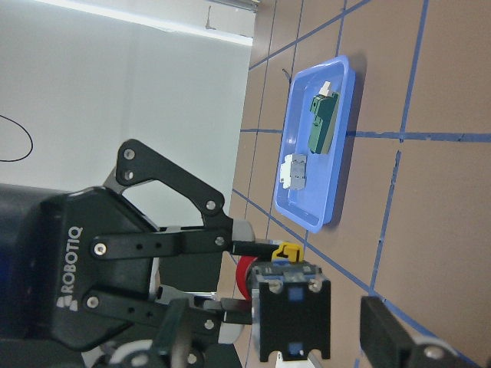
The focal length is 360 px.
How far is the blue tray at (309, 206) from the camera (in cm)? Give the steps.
Physical size ≈ 33.2 cm
Edges: (299, 224), (326, 61)
Apparent size = √((326 − 299)² + (224 − 61)²) = 165 px
Depth = focal length × physical size ÷ apparent size = 360 × 33.2 ÷ 165 = 72.4 cm
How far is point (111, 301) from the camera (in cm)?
17.4
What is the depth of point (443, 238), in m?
0.42
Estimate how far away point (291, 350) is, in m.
0.15
